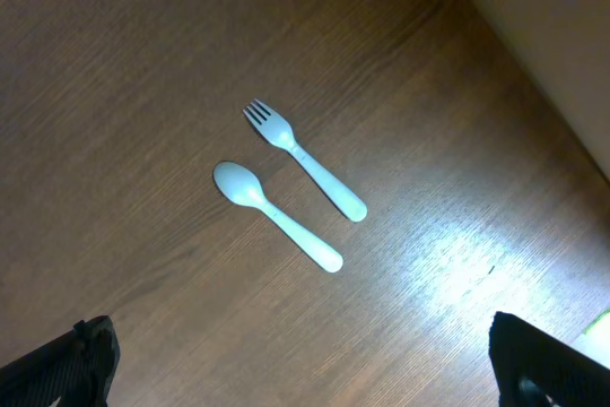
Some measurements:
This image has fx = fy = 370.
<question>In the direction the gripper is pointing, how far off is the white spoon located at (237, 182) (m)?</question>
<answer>The white spoon located at (237, 182) is 0.257m ahead.</answer>
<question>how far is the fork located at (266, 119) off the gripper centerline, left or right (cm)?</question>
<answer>It comes to 2.9cm left.</answer>
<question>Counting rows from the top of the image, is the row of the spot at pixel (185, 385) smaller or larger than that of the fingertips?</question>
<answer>The row number is larger for the spot at pixel (185, 385).</answer>
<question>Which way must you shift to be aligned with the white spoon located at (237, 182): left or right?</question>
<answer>The answer is left.</answer>
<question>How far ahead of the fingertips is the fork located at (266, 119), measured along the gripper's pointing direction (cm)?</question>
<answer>I'd say 28.2cm.</answer>
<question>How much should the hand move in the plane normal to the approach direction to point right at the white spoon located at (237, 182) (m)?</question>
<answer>Shift 0.056m left and 0.058m down.</answer>
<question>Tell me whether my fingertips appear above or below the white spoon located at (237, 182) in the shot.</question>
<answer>The fingertips appear below the white spoon located at (237, 182) in the shot.</answer>
